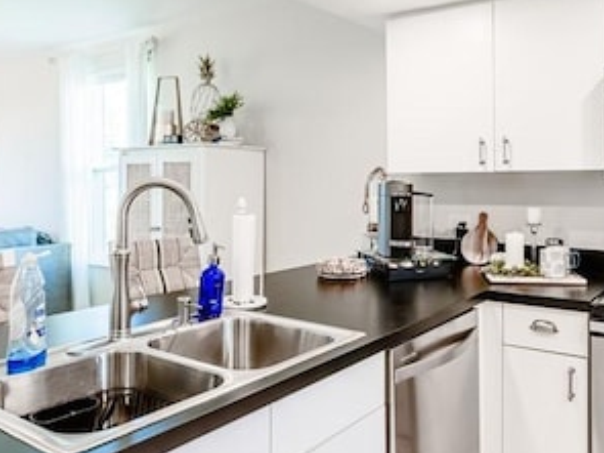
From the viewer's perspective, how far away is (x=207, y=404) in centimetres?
111

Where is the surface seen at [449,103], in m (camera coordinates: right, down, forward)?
(0.69, -0.57, 2.56)

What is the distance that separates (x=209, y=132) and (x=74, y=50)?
212 cm

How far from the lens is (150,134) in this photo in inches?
165

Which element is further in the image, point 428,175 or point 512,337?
point 428,175

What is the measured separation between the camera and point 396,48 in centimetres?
272

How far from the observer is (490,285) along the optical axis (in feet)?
7.17

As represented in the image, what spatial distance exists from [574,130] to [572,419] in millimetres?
1101

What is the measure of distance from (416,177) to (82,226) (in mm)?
3027

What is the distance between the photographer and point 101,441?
97cm

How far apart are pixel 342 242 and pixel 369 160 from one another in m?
0.52

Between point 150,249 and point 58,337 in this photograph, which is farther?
point 150,249

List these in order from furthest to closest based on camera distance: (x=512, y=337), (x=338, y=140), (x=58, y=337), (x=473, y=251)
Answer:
(x=338, y=140) > (x=473, y=251) > (x=512, y=337) > (x=58, y=337)

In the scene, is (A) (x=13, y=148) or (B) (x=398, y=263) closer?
(B) (x=398, y=263)

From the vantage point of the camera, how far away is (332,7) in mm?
2696

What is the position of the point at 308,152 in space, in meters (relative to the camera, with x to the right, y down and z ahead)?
(0.05, -0.46, 3.55)

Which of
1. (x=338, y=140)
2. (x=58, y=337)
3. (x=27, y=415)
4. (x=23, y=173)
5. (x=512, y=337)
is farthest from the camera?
(x=23, y=173)

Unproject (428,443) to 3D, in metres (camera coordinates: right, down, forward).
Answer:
(0.40, 0.67, 1.81)

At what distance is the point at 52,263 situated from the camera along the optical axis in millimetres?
4706

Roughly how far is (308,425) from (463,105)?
169 centimetres

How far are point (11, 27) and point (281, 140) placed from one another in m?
2.44

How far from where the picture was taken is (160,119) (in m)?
4.24

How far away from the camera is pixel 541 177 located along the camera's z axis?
262 centimetres
